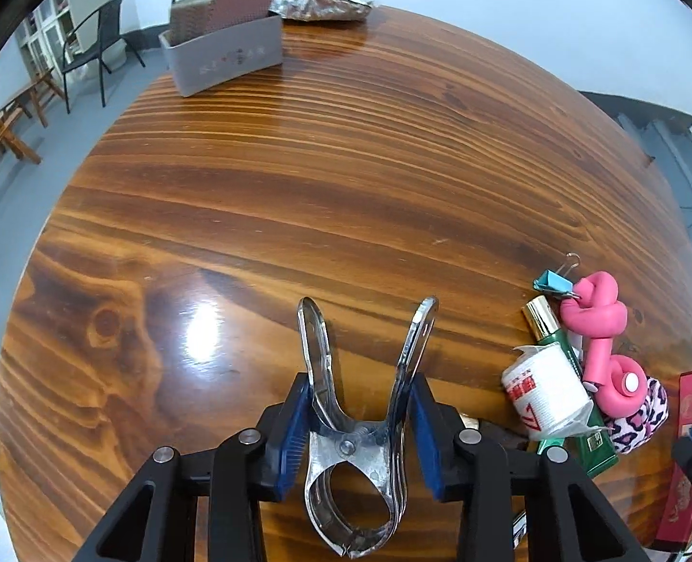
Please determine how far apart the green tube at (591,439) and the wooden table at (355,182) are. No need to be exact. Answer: The Euclidean distance from the green tube at (591,439) to the wooden table at (355,182) measures 217 mm.
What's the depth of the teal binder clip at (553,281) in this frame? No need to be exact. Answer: The depth of the teal binder clip at (553,281) is 154 mm.
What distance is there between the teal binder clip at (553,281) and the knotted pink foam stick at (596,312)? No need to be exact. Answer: The knotted pink foam stick at (596,312) lies at a distance from the teal binder clip at (553,281) of about 40 mm.
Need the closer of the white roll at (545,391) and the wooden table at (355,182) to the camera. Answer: Of the white roll at (545,391) and the wooden table at (355,182), the lower depth value goes to the white roll.
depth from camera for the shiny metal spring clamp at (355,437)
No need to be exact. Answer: Seen from the camera, the shiny metal spring clamp at (355,437) lies at a depth of 101 mm.
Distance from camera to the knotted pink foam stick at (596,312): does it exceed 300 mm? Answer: No
